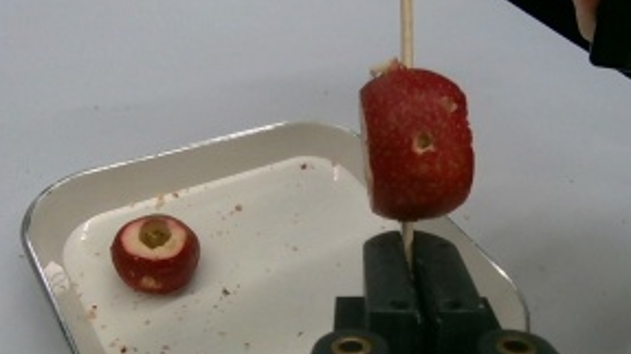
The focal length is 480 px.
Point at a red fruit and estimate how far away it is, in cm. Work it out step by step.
Pixel: (157, 247)
Edges: (113, 255), (198, 255)
Apparent span = 198 - 113 = 85 px
Physical span ≈ 2.8 cm
Distance = focal length × physical span / apparent span = 480 × 2.8 / 85 = 15.8 cm
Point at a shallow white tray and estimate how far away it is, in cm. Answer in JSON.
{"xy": [198, 348], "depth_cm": 16.3}
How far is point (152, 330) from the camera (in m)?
0.164
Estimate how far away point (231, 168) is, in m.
0.222
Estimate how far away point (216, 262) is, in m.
0.189
